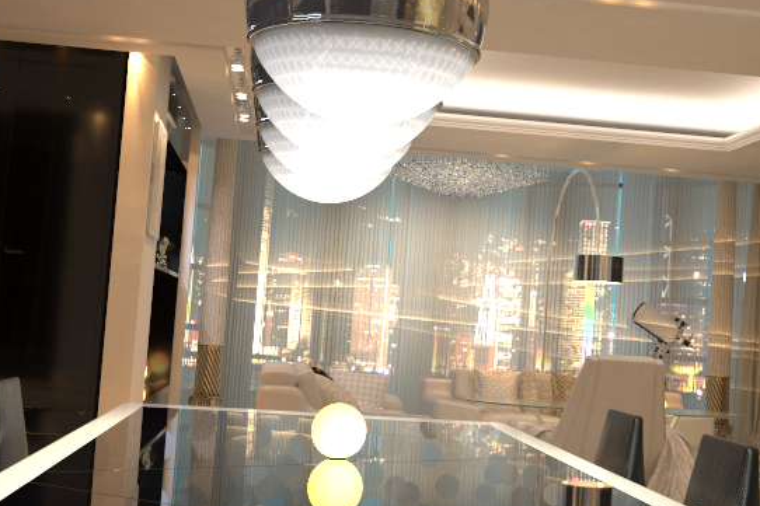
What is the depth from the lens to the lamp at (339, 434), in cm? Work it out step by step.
Edges: (339, 402), (339, 459)
Real span parallel to the image plane ≈ 13.1 cm
Span in pixels = 459 - 402 = 57 px
Focal length ≈ 1240 px
Distance = focal length * real span / span in pixels = 1240 * 13.1 / 57 = 285.0 cm
